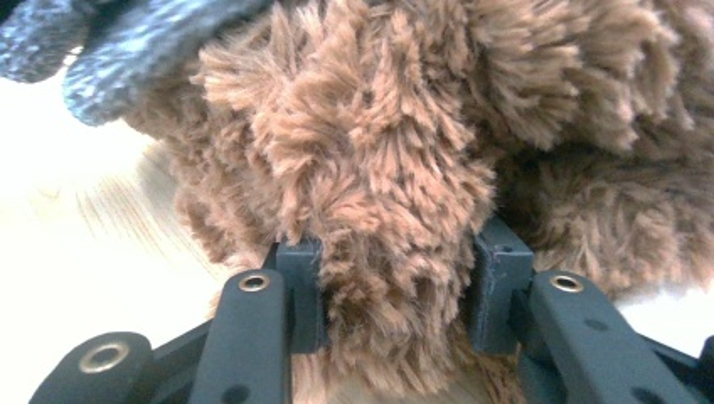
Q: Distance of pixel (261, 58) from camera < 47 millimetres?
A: no
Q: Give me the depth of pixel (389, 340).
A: 8.1 centimetres.
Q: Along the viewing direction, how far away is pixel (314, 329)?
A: Its depth is about 7.7 centimetres.
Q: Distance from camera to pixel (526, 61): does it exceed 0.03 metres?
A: yes
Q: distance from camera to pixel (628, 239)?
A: Close to 8.7 centimetres.
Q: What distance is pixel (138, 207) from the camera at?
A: Approximately 20.4 centimetres.
